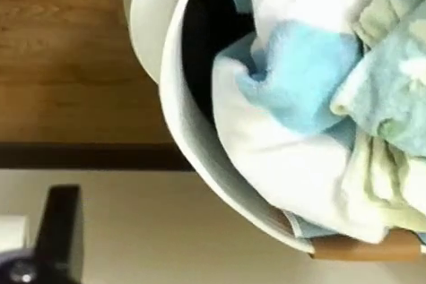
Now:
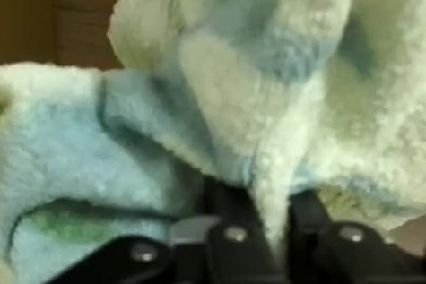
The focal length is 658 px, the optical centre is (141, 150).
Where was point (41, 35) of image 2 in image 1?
out of view
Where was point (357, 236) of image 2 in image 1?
on the gripper
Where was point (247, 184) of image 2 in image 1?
moved
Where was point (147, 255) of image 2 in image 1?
on the gripper
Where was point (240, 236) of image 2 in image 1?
on the gripper
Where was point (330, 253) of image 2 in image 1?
on the gripper
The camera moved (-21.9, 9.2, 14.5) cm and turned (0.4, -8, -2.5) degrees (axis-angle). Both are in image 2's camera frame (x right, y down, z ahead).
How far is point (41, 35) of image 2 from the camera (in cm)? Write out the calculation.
In image 1: out of view, so can't triangulate
Depth by eye ≈ 113.6 cm
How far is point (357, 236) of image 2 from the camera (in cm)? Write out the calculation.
In image 1: it moves with the camera, so can't triangulate
Depth by eye ≈ 12.8 cm
